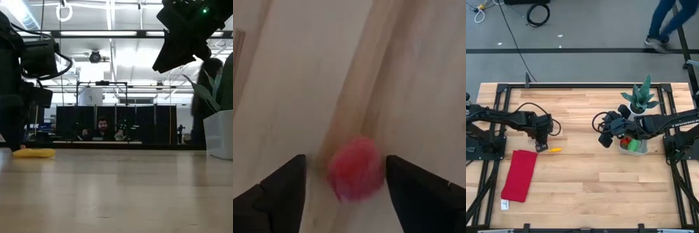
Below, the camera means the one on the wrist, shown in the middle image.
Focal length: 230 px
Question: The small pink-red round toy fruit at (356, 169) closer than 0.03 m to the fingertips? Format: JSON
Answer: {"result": true}

